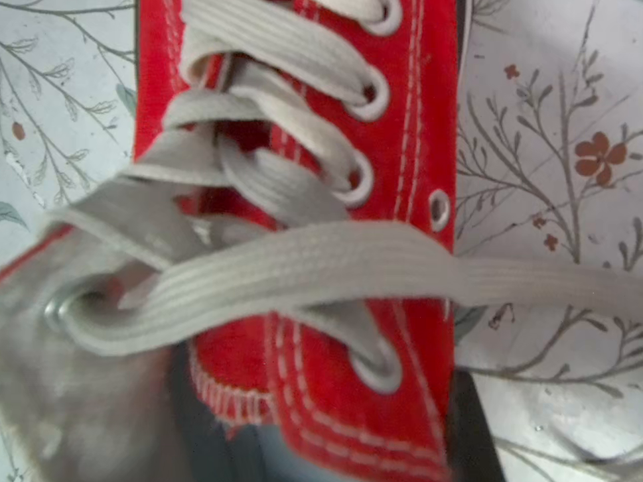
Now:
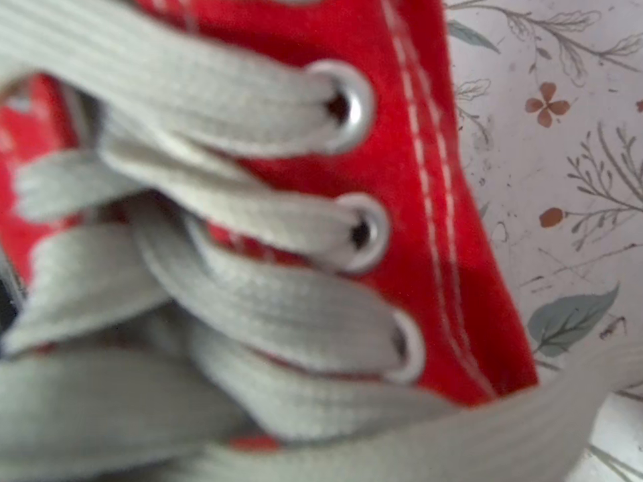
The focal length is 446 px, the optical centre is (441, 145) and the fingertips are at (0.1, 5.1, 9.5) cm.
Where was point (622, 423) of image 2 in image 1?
[517, 408]
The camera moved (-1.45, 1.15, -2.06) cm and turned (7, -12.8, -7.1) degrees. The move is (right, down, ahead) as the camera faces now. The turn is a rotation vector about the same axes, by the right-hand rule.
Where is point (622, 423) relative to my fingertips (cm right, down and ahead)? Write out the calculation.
Same point in image 1: (517, 408)
Lens distortion: small
Without the rotation = (517, 408) rotated by (-7, 12.8, 7.1) degrees = (594, 523)
Parallax in y = 523 - 423 = 100 px
Pixels from centre = 523 - 145 = 378 px
Depth = (focal length × move down - pixels from centre × move ahead) / parallax = (446 × 1.15 - 378 × (-2.06)) / 100 = (512.9 - (-778.68)) / 100 = 1291.58 / 100 = 12.9 cm
Right of the camera ≈ 5.2 cm
Down from the camera ≈ 7.5 cm
From the fingertips = (right, down, depth) - fingertips = (5.2, 7.5, 12.9) - (0.1, 5.1, 9.5) = (5.1, 2.4, 3.4) cm
Would closing now pinch that exact spot? no
